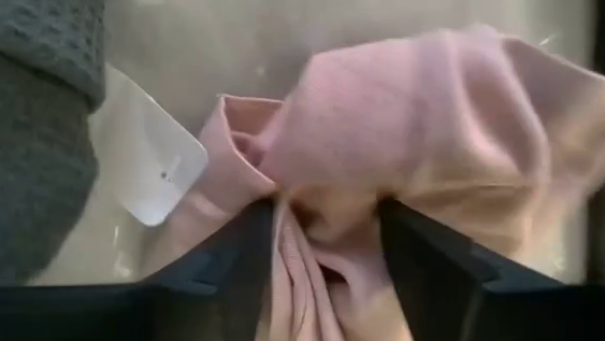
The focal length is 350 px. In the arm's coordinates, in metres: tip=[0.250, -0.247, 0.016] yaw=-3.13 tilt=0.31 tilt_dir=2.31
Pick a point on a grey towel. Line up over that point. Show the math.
Grey towel: pixel (11, 99)
Where the gripper would land: (329, 211)
Offset right in the picture ≈ -0.061 m
Offset up in the picture ≈ 0.053 m
Picture right, in the arm's axes = (cos(yaw), sin(yaw)) = (cos(-3.13), sin(-3.13)) = (-1.000, -0.012)
Picture up, in the arm's axes = (-sin(yaw), cos(yaw)) = (0.012, -1.000)
Move = offset right · picture right + offset up · picture up = -0.061 · (-1.000, -0.012) + 0.053 · (0.012, -1.000) = (0.062, -0.052) m
Goal = tip + move = (0.250, -0.247) + (0.062, -0.052) = (0.312, -0.299) m
Length of the move = √(0.062² + (-0.052)²) = 0.081 m
Lined up before moving (within 0.02 m)? 0.081 ≥ 0.02, so no
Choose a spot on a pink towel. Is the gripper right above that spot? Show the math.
Pink towel: pixel (418, 143)
Where the gripper would land: (329, 211)
Offset right in the picture ≈ 0.018 m
Offset up in the picture ≈ 0.029 m
Picture right, in the arm's axes = (cos(yaw), sin(yaw)) = (cos(-3.13), sin(-3.13)) = (-1.000, -0.012)
Picture up, in the arm's axes = (-sin(yaw), cos(yaw)) = (0.012, -1.000)
Move = offset right · picture right + offset up · picture up = 0.018 · (-1.000, -0.012) + 0.029 · (0.012, -1.000) = (-0.018, -0.029) m
Goal = tip + move = (0.250, -0.247) + (-0.018, -0.029) = (0.232, -0.276) m
Length of the move = √((-0.018)² + (-0.029)²) = 0.034 m
Lined up (within 0.02 m)? 0.034 ≥ 0.02, so no
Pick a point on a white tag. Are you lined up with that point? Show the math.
White tag: pixel (156, 169)
Where the gripper would land: (329, 211)
Offset right in the picture ≈ -0.048 m
Offset up in the picture ≈ 0.022 m
Picture right, in the arm's axes = (cos(yaw), sin(yaw)) = (cos(-3.13), sin(-3.13)) = (-1.000, -0.012)
Picture up, in the arm's axes = (-sin(yaw), cos(yaw)) = (0.012, -1.000)
Move = offset right · picture right + offset up · picture up = -0.048 · (-1.000, -0.012) + 0.022 · (0.012, -1.000) = (0.048, -0.021) m
Goal = tip + move = (0.250, -0.247) + (0.048, -0.021) = (0.298, -0.268) m
Length of the move = √(0.048² + (-0.021)²) = 0.052 m
Lined up (within 0.02 m)? 0.052 ≥ 0.02, so no
